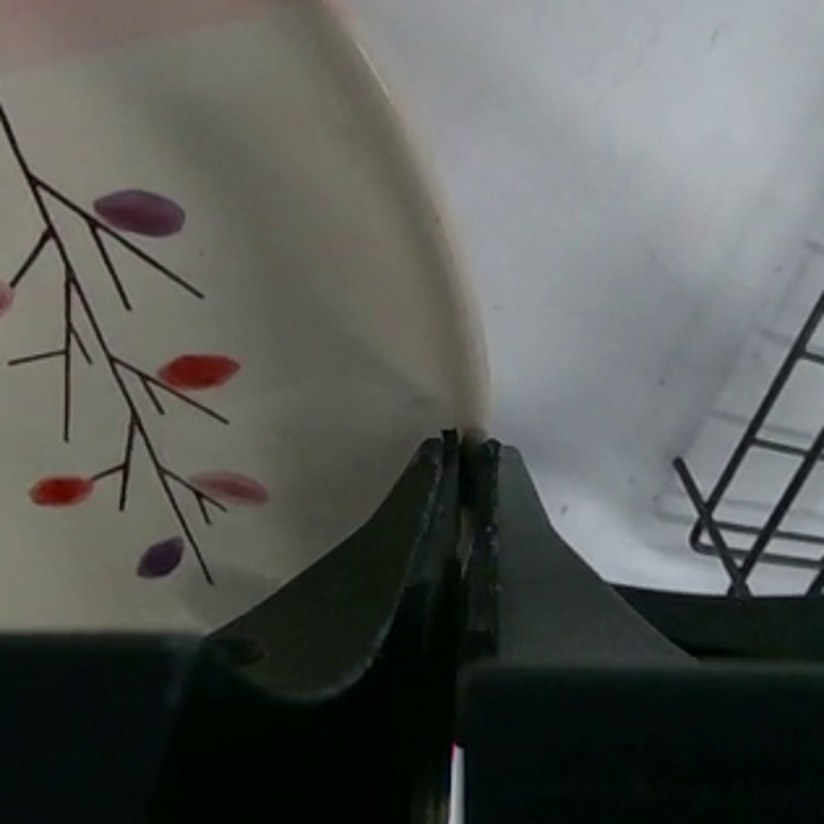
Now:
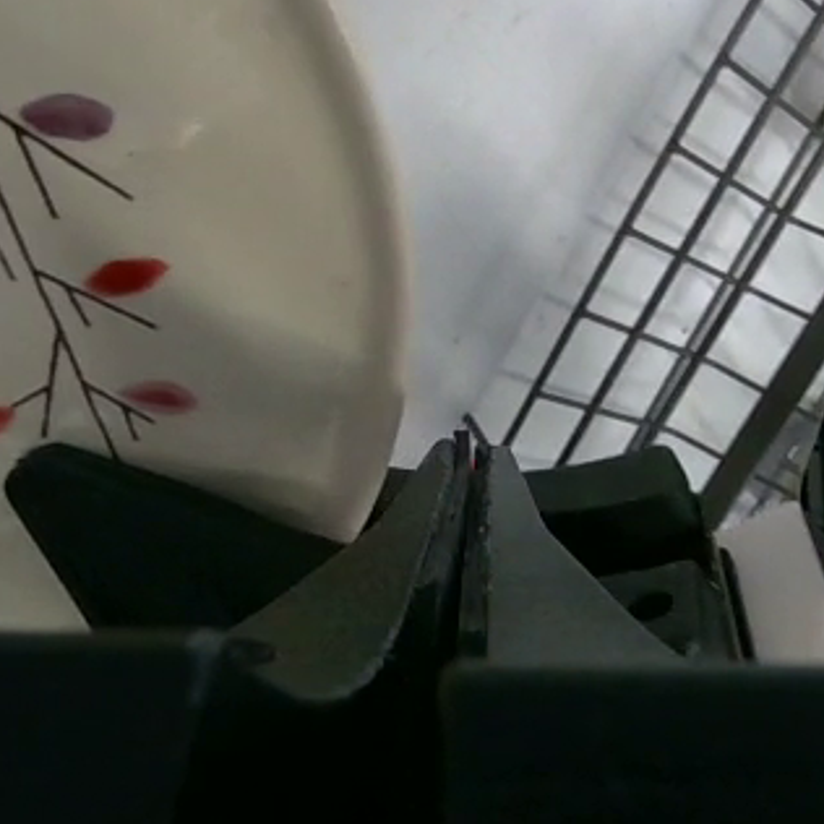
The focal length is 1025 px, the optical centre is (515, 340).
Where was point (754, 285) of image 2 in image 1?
out of view
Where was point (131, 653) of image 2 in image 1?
on the gripper
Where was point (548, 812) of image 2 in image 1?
on the gripper
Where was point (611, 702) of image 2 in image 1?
on the gripper
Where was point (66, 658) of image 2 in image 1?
on the gripper
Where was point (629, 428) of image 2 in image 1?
out of view
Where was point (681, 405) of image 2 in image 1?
out of view
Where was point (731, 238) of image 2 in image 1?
out of view
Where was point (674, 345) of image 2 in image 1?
out of view
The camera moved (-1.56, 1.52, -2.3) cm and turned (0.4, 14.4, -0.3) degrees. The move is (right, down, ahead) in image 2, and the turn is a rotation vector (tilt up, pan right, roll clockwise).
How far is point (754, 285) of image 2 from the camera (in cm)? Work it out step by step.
Same point in image 1: out of view, so can't triangulate
Estimated depth ~ 41.2 cm
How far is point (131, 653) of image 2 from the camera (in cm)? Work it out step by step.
Same point in image 1: it moves with the camera, so can't triangulate
Estimated depth ~ 3.4 cm
